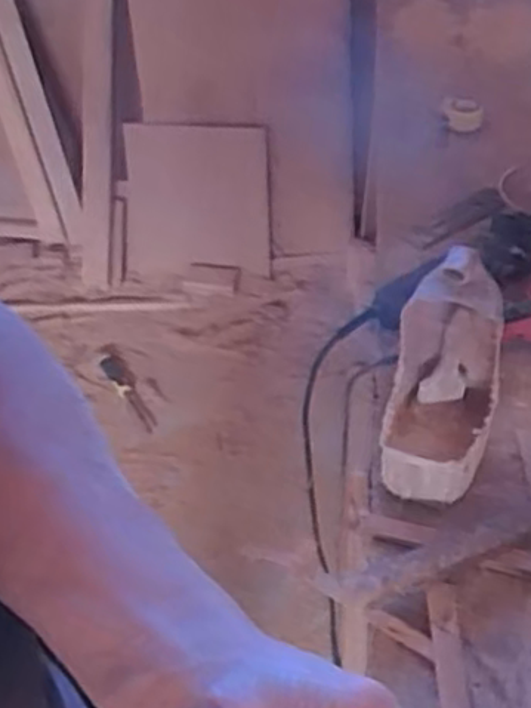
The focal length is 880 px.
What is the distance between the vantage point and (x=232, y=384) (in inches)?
80.66

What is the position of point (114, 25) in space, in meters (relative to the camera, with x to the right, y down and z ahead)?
(-0.345, -0.754, 2.169)

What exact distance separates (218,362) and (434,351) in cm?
122.3

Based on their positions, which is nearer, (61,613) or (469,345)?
(61,613)

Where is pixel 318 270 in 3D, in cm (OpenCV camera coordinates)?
(13.6, -20.9, 225.6)

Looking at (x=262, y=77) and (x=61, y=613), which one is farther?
(x=262, y=77)

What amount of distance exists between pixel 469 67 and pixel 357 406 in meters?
0.933

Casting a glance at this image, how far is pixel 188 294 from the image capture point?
7.470 ft

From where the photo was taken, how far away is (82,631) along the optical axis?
1.109 ft

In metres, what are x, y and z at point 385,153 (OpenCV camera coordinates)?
(0.205, -0.338, 1.526)

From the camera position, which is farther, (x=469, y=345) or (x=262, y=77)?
(x=262, y=77)

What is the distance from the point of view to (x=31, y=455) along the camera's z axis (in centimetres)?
37.0

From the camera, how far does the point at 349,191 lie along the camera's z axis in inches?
85.69

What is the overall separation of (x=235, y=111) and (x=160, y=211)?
310mm

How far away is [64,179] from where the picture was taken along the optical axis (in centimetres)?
233.1

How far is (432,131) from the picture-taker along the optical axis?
1446 mm

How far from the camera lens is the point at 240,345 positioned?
2140mm

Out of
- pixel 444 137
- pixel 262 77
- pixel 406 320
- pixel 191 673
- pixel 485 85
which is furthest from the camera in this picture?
pixel 262 77

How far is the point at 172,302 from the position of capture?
7.391 ft

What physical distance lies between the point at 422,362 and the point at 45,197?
164.2 cm

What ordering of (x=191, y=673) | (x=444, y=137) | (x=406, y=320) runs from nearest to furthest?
(x=191, y=673) → (x=406, y=320) → (x=444, y=137)

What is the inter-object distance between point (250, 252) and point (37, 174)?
0.576 meters

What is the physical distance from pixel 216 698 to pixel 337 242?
194.1 centimetres
